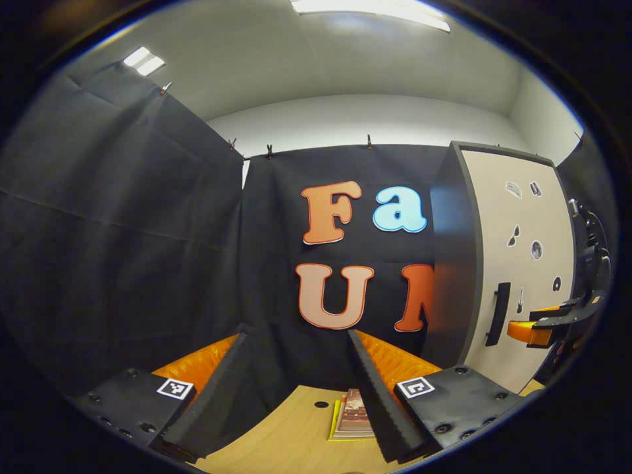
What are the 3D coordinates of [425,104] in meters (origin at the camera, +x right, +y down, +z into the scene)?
(1.005, -1.315, 1.309)

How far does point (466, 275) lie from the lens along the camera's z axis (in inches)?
14.92

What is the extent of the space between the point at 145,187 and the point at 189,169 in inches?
8.67

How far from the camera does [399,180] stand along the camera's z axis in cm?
87.7

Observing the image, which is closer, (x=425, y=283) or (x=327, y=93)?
(x=425, y=283)

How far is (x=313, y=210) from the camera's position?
0.930 m

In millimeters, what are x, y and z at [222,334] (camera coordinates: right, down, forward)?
(-379, 463, 721)

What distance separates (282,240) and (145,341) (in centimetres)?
73.0

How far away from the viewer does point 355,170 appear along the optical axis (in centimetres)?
94.4

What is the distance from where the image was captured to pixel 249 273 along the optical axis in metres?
0.875

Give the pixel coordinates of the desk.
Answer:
[286,434]

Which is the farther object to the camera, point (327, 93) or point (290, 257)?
point (327, 93)

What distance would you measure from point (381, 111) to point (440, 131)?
505 mm

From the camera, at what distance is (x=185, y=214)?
0.632 metres

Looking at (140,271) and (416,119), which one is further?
(416,119)

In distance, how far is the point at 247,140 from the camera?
1529mm

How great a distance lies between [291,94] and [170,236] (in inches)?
77.73

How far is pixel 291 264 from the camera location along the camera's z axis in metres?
0.887
